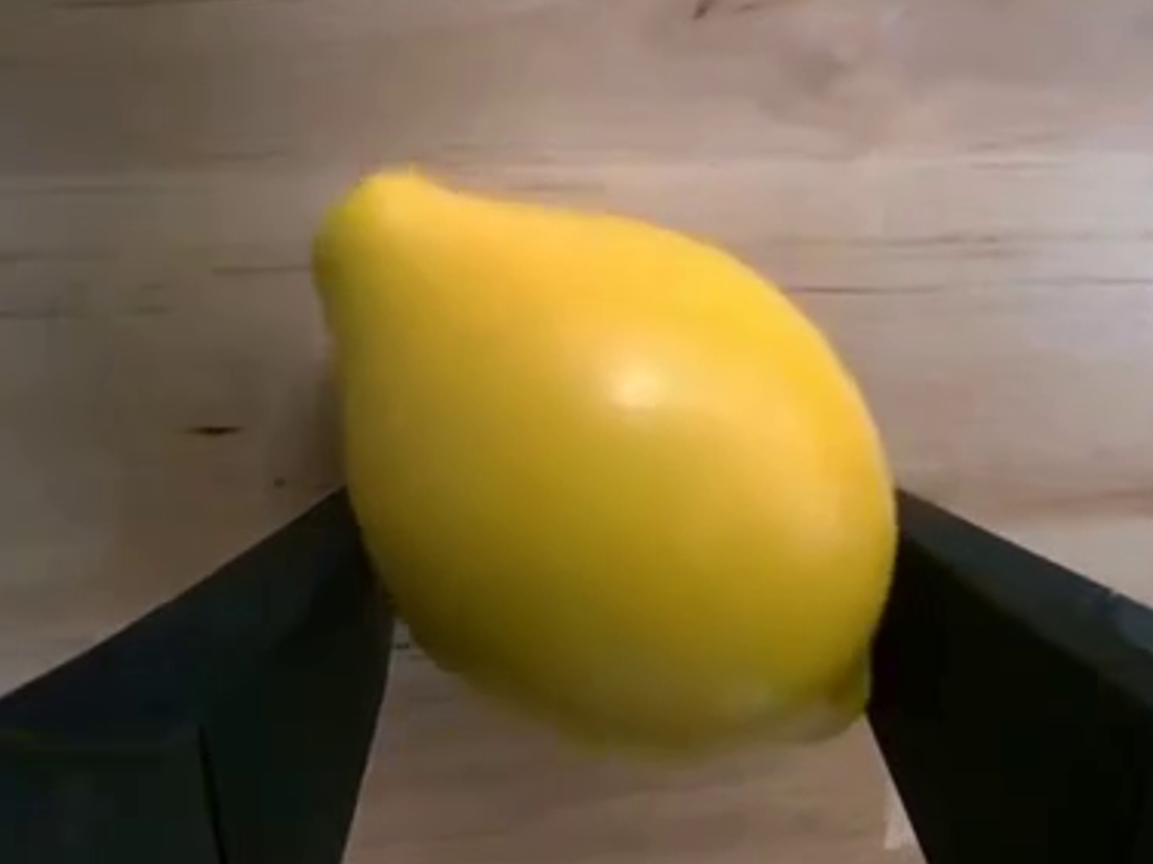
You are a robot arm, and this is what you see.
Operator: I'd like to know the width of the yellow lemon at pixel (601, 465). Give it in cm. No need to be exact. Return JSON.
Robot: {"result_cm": 5}
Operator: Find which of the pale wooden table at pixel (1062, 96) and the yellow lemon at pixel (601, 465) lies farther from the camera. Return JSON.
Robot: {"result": "pale wooden table"}
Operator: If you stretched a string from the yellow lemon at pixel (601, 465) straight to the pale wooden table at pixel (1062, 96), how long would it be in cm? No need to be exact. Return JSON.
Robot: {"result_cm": 7}
